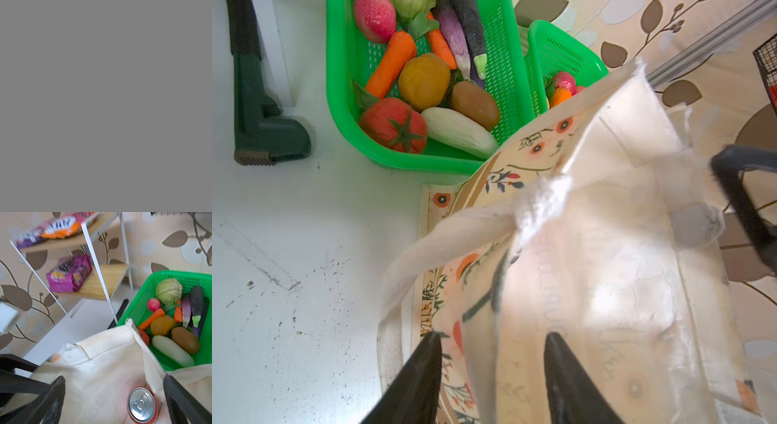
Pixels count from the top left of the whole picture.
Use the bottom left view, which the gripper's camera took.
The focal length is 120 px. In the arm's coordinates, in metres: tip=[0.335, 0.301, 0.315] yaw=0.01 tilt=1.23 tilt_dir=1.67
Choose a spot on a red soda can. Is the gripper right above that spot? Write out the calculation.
Red soda can: at (142, 404)
Where the gripper would land: (137, 412)
Gap right in the picture ≈ 0.013 m
Gap up in the picture ≈ 0.011 m
Picture right, in the arm's axes = (cos(yaw), sin(yaw)) = (cos(0.01), sin(0.01)) = (1.000, 0.010)
Picture up, in the arm's axes = (-sin(yaw), cos(yaw)) = (-0.010, 1.000)
Move = gap right × picture right + gap up × picture up = 0.013 × (1.000, 0.010) + 0.011 × (-0.010, 1.000) = (0.013, 0.011) m
New position = tip + move = (0.335, 0.301) + (0.013, 0.011) = (0.348, 0.312) m
Length of the move = √(0.013² + 0.011²) = 0.017 m
Lined up (within 0.02 m)? 0.017 < 0.02, so yes
